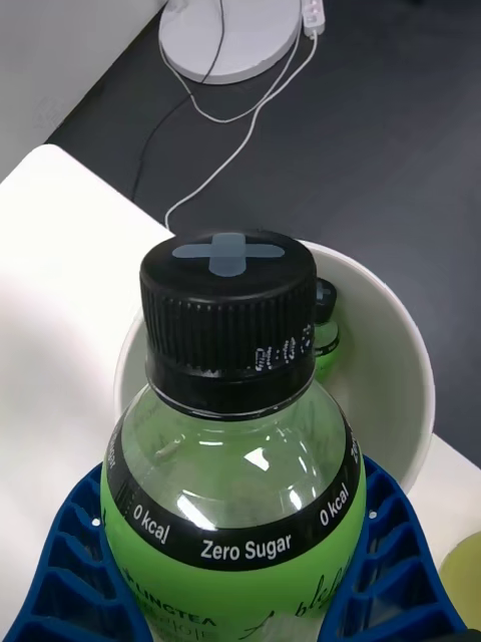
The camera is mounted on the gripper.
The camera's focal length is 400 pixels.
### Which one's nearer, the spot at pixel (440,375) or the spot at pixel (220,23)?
The spot at pixel (440,375).

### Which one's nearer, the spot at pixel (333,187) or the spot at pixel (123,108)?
The spot at pixel (333,187).

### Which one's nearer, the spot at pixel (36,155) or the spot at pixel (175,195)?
The spot at pixel (36,155).

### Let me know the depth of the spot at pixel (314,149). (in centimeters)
137 cm.

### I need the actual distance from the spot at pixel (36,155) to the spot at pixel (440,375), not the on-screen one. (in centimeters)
110 cm.

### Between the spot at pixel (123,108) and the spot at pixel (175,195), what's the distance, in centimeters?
49 cm.

